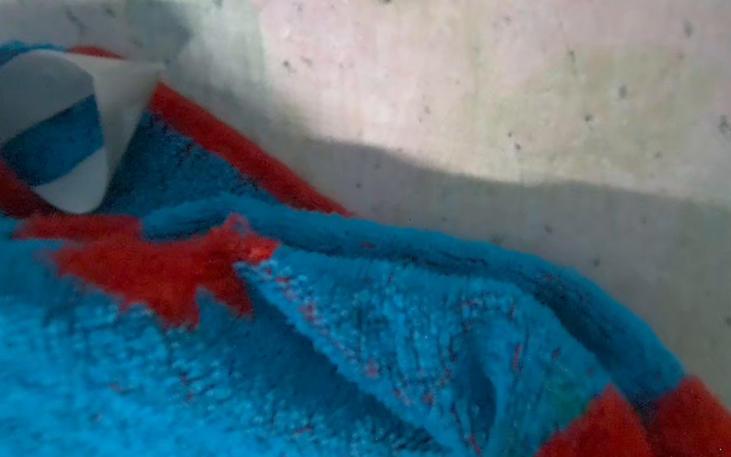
1. What's the camera's distance to the spot at (159, 205)? No need to be exact.
About 12 centimeters.
2. am i right that the spot at (324, 101) is further from camera than the spot at (679, 322)
Return a boolean.
True
3. How far into the scene is the spot at (391, 64), counting from the camera? No need to be exact.
About 10 centimeters.
4. What's the z-distance of the spot at (280, 379) from the camera? No need to be exact.
About 10 centimeters.
